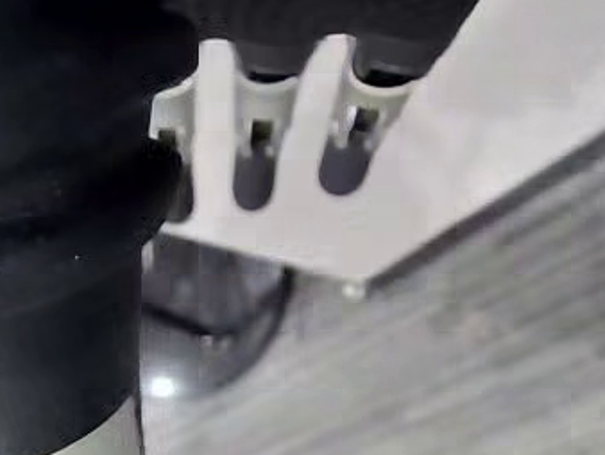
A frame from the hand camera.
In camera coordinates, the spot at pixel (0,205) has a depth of 2 inches.
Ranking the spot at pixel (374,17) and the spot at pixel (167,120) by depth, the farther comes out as the spot at pixel (167,120).
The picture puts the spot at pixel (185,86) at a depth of 6 inches.
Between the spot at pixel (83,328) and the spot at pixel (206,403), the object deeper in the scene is the spot at pixel (206,403).
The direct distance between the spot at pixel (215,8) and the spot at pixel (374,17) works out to 1 inch.
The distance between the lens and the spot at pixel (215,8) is 4 inches.
